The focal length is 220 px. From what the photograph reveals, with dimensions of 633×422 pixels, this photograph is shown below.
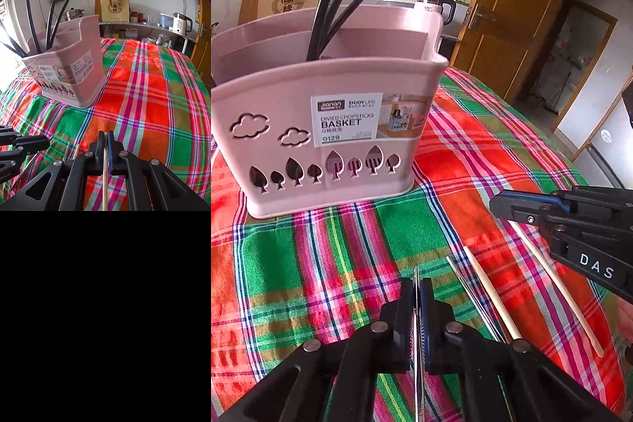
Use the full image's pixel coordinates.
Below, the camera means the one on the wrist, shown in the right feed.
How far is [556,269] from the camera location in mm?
166

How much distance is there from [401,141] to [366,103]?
3.5 cm

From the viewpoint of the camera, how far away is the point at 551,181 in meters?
0.244

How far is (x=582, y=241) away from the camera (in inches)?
3.38

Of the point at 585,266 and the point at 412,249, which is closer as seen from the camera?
the point at 585,266

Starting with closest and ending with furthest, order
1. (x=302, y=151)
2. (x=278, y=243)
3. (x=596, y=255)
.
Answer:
1. (x=596, y=255)
2. (x=302, y=151)
3. (x=278, y=243)

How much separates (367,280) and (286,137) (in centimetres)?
9.6

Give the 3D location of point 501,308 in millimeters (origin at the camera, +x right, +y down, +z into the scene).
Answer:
(56, 68, 133)

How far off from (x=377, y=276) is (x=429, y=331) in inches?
2.51

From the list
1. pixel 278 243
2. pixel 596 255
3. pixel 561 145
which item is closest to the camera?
pixel 596 255

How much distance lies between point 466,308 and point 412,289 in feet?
0.157

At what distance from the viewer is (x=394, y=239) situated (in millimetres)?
148

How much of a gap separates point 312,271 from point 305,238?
0.025m

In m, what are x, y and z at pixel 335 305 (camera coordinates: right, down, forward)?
(-0.052, 0.055, 0.112)

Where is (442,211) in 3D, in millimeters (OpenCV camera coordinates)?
(16, 1, 172)

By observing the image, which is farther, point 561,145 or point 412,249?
point 561,145

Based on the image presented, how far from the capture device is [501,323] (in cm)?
12.8

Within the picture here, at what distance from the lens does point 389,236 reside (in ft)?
0.487

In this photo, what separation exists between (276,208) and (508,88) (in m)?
1.832

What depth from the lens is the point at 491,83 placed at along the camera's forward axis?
1.327 metres

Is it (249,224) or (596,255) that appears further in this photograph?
(249,224)

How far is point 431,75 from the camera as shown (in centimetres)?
9.3

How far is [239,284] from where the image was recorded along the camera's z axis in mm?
99
